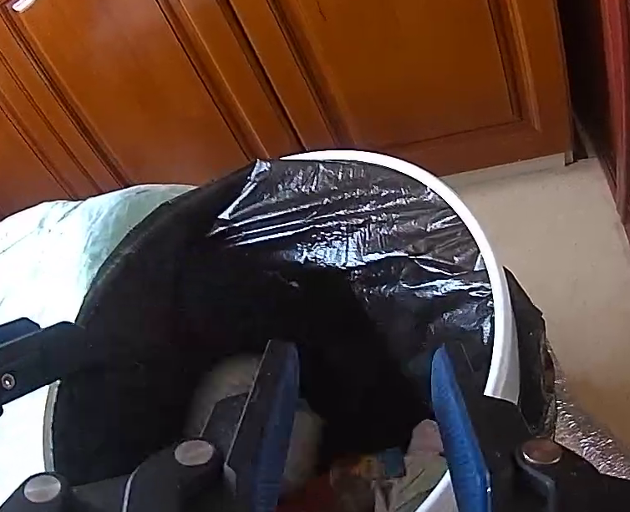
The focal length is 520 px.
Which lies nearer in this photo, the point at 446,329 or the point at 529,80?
the point at 446,329

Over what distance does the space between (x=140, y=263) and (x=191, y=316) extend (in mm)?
40

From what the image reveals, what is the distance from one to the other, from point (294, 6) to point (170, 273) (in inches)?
21.62

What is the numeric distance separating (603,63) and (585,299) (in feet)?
1.217

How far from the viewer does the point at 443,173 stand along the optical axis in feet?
2.862

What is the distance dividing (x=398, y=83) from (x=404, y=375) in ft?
2.016

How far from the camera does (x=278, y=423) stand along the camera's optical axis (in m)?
0.096

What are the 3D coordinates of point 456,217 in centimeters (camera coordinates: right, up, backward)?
(5.1, 1.4, -18.1)

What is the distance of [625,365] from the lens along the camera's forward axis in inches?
22.92

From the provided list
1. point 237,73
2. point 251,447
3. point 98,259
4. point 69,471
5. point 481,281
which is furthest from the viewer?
point 237,73

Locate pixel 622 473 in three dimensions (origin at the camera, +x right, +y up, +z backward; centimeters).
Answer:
(25.0, -18.6, -34.4)

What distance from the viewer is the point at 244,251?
10.20 inches

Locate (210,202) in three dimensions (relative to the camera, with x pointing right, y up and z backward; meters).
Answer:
(-0.053, 0.026, -0.255)

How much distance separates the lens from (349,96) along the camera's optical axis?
2.553 ft

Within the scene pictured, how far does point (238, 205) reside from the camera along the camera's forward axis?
253mm

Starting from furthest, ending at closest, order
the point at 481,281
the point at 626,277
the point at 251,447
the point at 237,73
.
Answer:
the point at 237,73 > the point at 626,277 > the point at 481,281 > the point at 251,447

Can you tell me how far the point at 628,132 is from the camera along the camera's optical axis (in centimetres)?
60.0

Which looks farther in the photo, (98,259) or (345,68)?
(345,68)

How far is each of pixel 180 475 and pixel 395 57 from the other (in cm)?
73.1

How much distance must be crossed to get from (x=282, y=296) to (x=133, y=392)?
9.1 cm

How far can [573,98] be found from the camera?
2.503 feet

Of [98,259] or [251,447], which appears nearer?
[251,447]

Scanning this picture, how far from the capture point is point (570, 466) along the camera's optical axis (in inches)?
2.79
